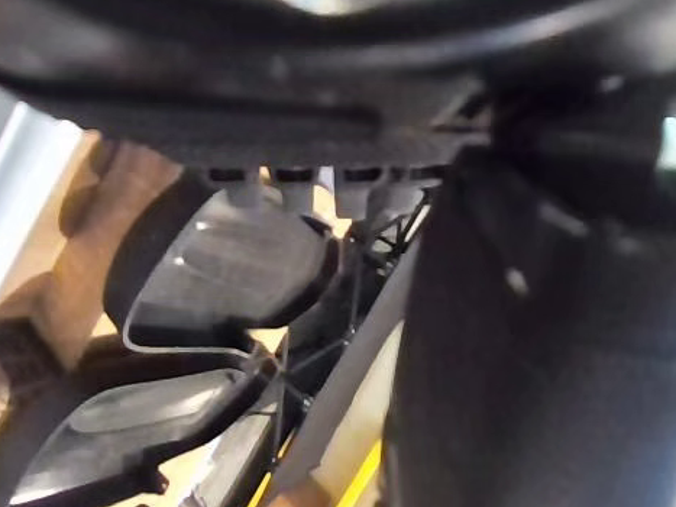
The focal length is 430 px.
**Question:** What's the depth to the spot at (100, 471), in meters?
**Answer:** 0.395 meters

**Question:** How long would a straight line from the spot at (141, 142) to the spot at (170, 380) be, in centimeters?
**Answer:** 34.7 centimeters

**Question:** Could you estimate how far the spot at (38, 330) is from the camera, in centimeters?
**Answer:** 31.0 centimeters

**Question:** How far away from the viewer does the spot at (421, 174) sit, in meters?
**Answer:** 0.096 meters

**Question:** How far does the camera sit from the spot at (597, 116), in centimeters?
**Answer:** 5.0 centimeters

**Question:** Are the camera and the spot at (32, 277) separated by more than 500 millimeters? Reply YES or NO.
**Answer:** NO

